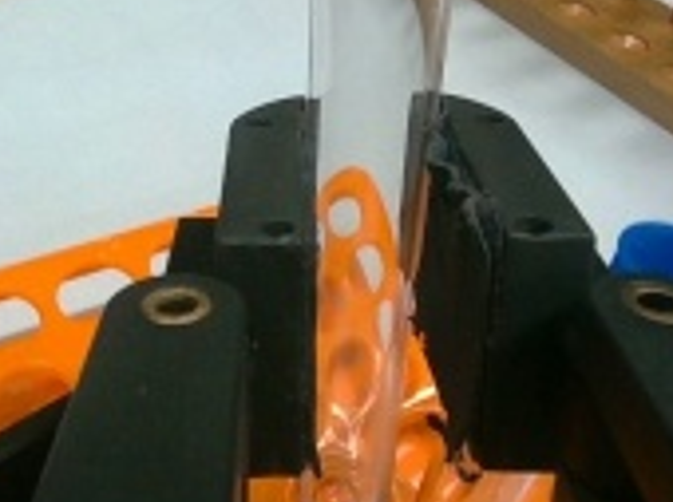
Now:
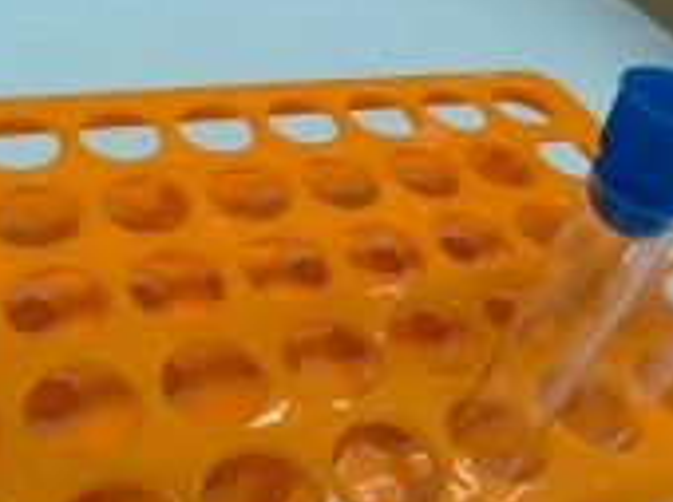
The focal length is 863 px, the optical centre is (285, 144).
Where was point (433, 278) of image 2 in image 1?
hidden
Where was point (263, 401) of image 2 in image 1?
out of view
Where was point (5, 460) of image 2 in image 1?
out of view
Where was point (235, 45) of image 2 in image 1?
[73, 156]
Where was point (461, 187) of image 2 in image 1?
hidden
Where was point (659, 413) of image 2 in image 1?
out of view
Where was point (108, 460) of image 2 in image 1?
out of view
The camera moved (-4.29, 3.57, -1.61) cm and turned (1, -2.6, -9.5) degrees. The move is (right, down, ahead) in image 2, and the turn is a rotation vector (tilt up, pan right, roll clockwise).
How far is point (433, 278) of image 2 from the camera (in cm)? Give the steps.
In image 1: hidden, so can't triangulate
Depth ≈ 17.8 cm
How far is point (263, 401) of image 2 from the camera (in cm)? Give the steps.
In image 1: out of view, so can't triangulate
Depth ≈ 14.7 cm
